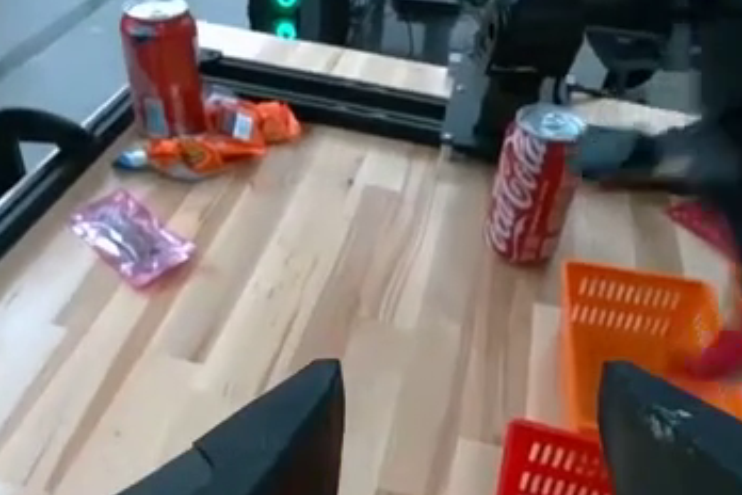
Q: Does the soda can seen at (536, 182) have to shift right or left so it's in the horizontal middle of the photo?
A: Left
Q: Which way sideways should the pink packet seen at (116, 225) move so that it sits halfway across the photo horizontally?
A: Right
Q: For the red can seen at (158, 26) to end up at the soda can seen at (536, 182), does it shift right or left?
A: Right
